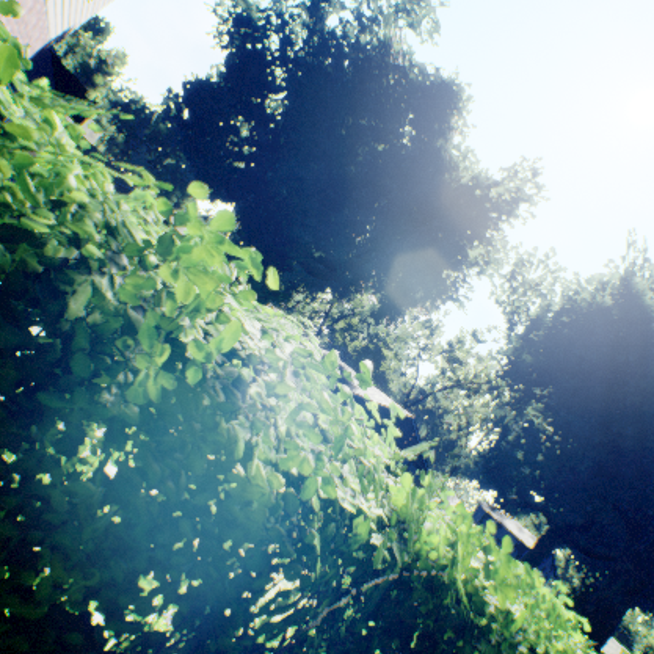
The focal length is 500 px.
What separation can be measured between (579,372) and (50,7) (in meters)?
23.1

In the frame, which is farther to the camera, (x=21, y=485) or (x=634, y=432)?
(x=634, y=432)

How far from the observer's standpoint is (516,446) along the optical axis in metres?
63.9

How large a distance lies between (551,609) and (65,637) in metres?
2.38

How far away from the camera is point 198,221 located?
1.28m

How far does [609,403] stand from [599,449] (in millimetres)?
2193

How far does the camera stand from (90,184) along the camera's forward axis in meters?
1.13

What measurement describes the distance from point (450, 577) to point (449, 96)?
1529 inches

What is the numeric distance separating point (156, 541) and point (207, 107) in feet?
131

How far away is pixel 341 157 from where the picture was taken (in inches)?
1431

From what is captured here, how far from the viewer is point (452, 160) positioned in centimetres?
3415

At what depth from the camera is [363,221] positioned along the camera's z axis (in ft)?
120

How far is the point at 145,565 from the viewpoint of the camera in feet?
4.15

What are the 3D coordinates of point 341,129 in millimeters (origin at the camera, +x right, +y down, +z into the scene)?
(1110, -13519, 34386)

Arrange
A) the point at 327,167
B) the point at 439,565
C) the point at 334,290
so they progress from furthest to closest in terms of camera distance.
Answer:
1. the point at 334,290
2. the point at 327,167
3. the point at 439,565

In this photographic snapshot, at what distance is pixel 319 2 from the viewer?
118 ft

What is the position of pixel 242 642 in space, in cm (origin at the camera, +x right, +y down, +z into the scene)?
(-25, 94, 151)

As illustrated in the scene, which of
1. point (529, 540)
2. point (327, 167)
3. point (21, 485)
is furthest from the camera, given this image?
point (529, 540)

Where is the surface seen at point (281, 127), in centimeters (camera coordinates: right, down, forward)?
(-344, -1585, 4034)

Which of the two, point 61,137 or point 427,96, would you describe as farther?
point 427,96

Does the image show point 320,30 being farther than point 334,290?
No

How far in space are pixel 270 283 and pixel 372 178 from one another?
37.3m

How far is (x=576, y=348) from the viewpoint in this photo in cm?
2487
